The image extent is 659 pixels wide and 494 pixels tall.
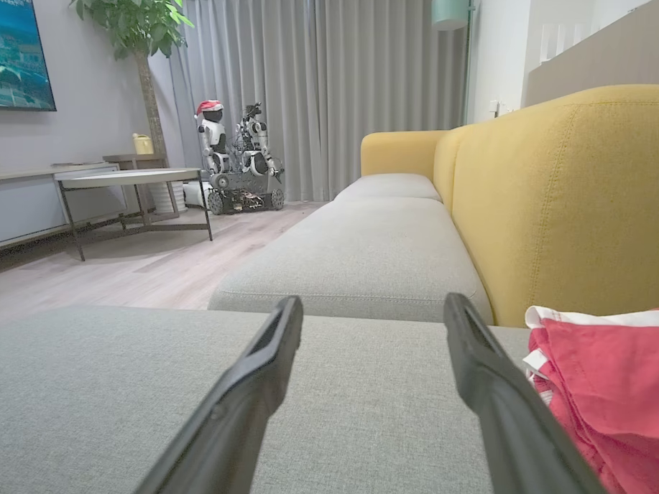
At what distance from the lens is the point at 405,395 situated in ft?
0.973

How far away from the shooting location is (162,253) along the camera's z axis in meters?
2.234

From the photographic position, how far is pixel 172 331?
46.9 cm

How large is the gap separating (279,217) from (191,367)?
278.8 cm

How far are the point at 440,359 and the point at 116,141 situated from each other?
138.53 inches

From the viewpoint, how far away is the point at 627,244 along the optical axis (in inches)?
18.03

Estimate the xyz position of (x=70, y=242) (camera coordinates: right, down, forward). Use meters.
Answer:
(-1.807, -0.026, 2.656)

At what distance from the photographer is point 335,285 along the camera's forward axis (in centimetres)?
67.1

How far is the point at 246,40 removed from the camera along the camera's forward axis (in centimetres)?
373.2

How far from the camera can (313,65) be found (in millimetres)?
3653

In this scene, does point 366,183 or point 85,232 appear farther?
point 85,232

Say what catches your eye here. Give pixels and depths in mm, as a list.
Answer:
- low table (130, 181): 2106 mm

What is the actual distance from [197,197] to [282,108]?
1.247 meters

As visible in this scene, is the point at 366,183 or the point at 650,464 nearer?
the point at 650,464

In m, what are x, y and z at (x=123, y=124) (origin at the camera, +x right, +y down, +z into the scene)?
(-1.724, -1.027, 3.251)

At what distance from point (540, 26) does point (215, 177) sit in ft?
9.056

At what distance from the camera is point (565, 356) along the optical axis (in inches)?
8.13

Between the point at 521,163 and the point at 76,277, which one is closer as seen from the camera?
the point at 521,163
